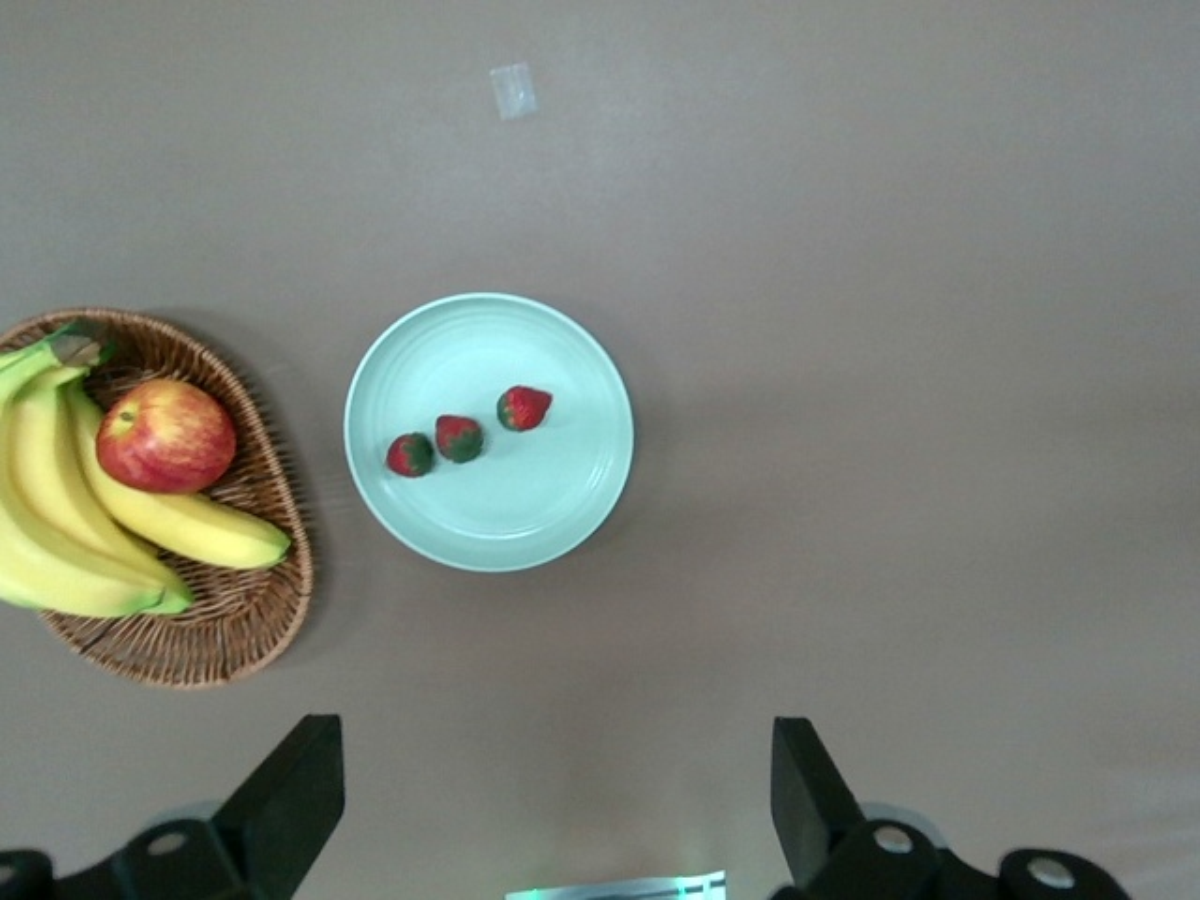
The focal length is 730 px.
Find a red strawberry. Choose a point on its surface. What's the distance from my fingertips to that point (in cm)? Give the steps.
Where the fingertips would meet: pixel (560, 732), depth ~ 16.4 cm
Red strawberry: pixel (522, 404), depth ~ 48.6 cm
Ahead = object depth - fingertip depth = 48.6 - 16.4 = 32.2 cm
Right of the fingertips ~ -4.5 cm
Down from the fingertips ~ -9.8 cm
Total distance = sqrt(ahead**2 + right**2 + down**2) = sqrt(32.2**2 + (-4.5)**2 + (-9.8)**2) = 34.0 cm
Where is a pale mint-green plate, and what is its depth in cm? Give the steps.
Location: (507, 510)
Edge pixels: (344, 432), (632, 432)
Apparent span = 632 - 344 = 288 px
True span ~ 19.7 cm
Distance from the camera = focal length * true span / apparent span = 730 * 19.7 / 288 = 49.9 cm
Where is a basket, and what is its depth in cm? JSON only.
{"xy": [244, 619], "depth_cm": 53.8}
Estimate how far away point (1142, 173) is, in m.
0.485
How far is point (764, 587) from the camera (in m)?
0.558
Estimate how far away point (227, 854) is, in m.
0.104
